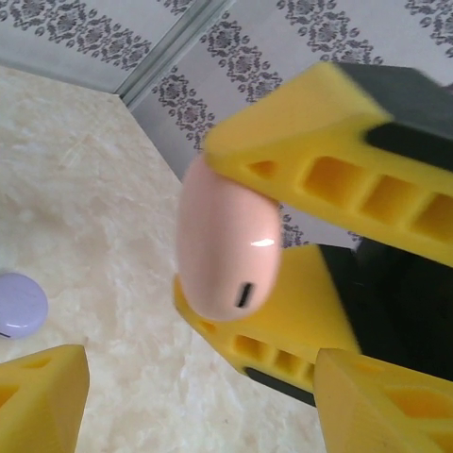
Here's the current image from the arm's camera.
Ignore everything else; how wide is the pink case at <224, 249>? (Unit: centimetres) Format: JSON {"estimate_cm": 2.7}
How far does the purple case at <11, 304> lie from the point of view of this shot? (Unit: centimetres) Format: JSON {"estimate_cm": 25.9}
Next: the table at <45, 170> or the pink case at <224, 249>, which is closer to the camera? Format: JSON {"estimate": "pink case"}
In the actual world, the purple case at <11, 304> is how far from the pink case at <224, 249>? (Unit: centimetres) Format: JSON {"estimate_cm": 22.7}
